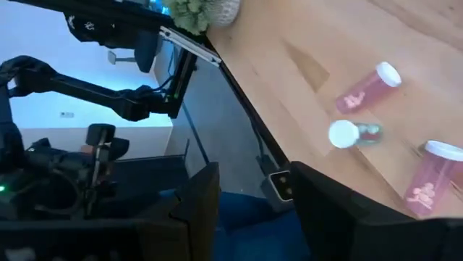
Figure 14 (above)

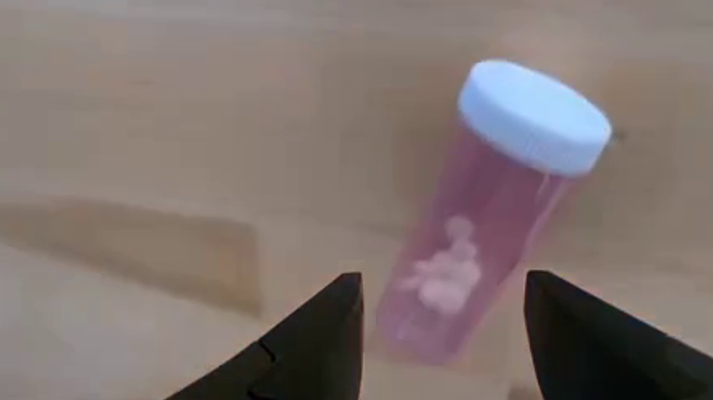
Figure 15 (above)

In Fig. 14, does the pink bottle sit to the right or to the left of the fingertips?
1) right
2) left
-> 1)
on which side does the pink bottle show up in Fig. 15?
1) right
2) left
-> 1)
